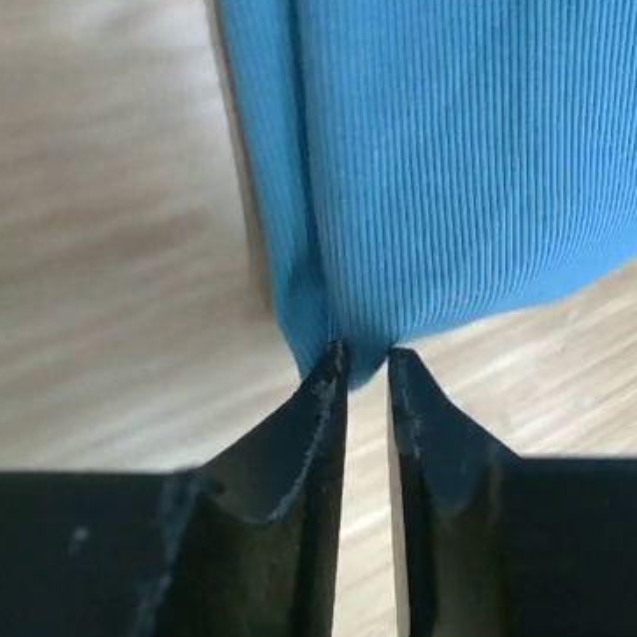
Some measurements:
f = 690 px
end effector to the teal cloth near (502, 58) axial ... 32 mm.
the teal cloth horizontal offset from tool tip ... Right by 26 mm.
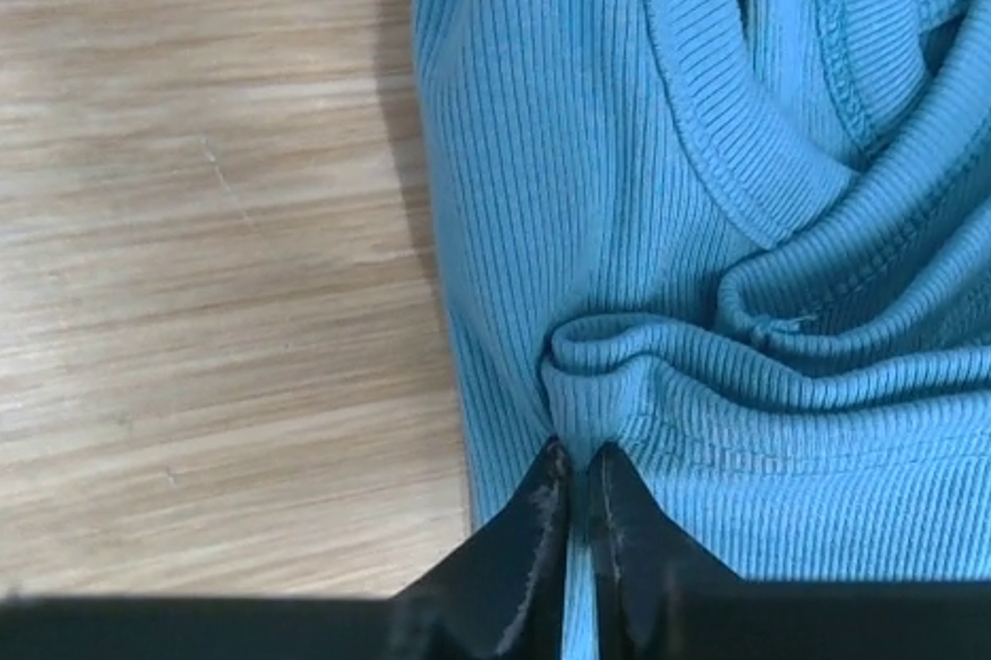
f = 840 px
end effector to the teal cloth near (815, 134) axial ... 38 mm.
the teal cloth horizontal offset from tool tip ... Right by 40 mm.
